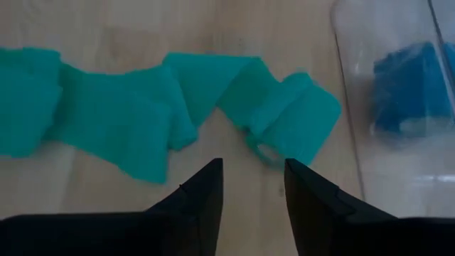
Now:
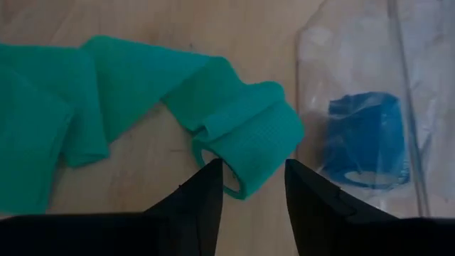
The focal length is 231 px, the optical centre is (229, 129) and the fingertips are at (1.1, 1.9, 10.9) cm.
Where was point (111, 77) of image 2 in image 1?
[187, 81]
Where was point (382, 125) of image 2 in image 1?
[424, 73]
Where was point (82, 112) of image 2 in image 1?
[176, 111]
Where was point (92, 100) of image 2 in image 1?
[180, 101]
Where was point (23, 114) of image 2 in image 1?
[141, 118]
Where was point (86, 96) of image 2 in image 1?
[176, 98]
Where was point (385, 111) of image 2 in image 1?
[426, 59]
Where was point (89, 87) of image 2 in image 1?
[176, 92]
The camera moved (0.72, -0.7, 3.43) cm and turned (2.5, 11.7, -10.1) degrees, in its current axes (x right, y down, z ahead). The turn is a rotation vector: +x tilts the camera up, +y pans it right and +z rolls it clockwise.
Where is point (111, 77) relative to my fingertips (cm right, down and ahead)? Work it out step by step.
Same point in image 1: (187, 81)
Lens distortion: small
With the camera's turn undone = (187, 81) rotated by (-2.5, -11.7, 10.1) degrees = (145, 78)
Disparity in x = 145 - 111 = 34 px
Pixels from centre = 145 - 229 = -84 px
Depth = (focal length * move right - pixels from centre * move ahead) / disparity = (231 * 0.72 - (-84) * 3.43) / 34 = (166.32 - (-288.12)) / 34 = 454.44 / 34 = 13.4 cm
Right of the camera = (x - centre x) * depth / focal length = (111 - 229) * 13.4 / 231 = -6.8 cm
Down from the camera = (y - centre y) * depth / focal length = (77 - 129) * 13.4 / 231 = -3.0 cm
Offset = (right, down, depth) - fingertips = (-6.8, -3.0, 13.4) - (1.1, 1.9, 10.9) = (-7.9, -4.9, 2.5) cm
Is that point where the fingertips would close? no
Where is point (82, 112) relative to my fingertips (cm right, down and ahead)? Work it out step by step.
Same point in image 1: (176, 111)
Lens distortion: small
With the camera's turn undone = (176, 111) rotated by (-2.5, -11.7, 10.1) degrees = (127, 106)
Disparity in x = 127 - 82 = 45 px
Pixels from centre = 127 - 229 = -102 px
Depth = (focal length * move right - pixels from centre * move ahead) / disparity = (231 * 0.72 - (-102) * 3.43) / 45 = (166.32 - (-349.86)) / 45 = 516.18 / 45 = 11.5 cm
Right of the camera = (x - centre x) * depth / focal length = (82 - 229) * 11.5 / 231 = -7.3 cm
Down from the camera = (y - centre y) * depth / focal length = (112 - 129) * 11.5 / 231 = -0.8 cm
Offset = (right, down, depth) - fingertips = (-7.3, -0.8, 11.5) - (1.1, 1.9, 10.9) = (-8.4, -2.7, 0.6) cm
Is that point where the fingertips would close? no
